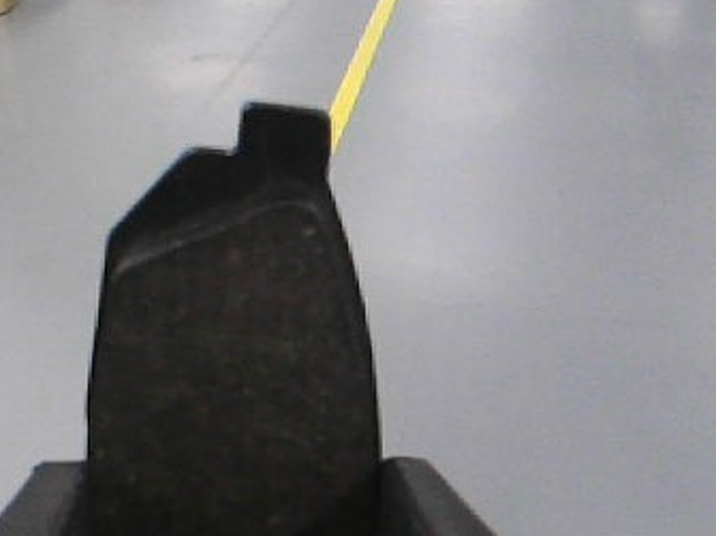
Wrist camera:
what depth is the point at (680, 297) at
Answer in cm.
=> 210.7
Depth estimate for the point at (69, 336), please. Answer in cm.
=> 189.3
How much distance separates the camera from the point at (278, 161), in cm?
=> 12.0
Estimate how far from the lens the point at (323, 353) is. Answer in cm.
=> 11.6
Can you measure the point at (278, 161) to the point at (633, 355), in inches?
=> 74.3
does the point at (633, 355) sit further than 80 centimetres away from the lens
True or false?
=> True.
